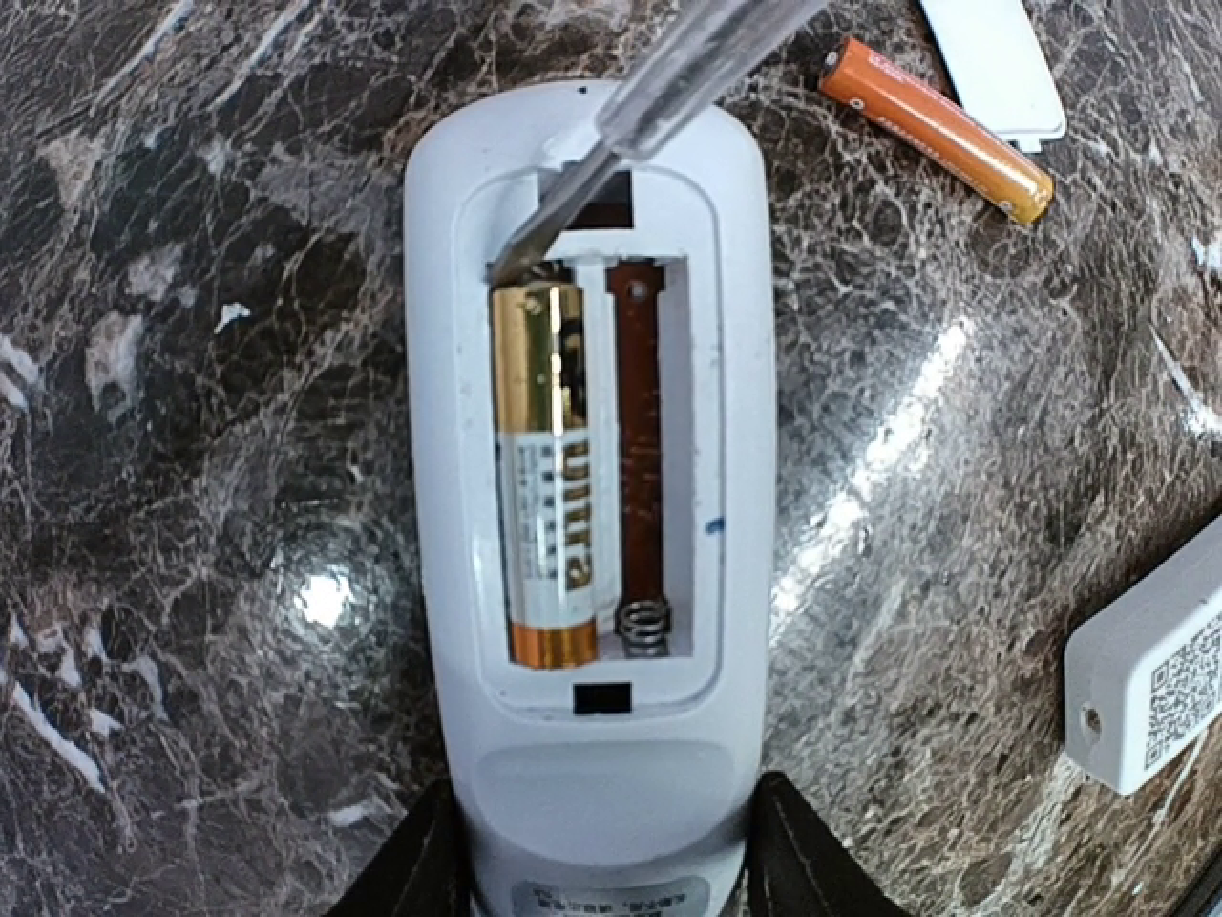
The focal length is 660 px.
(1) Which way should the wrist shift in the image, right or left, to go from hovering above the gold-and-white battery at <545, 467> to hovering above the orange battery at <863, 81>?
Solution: Right.
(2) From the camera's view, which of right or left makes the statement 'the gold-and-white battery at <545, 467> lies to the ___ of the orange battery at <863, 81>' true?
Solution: Left.
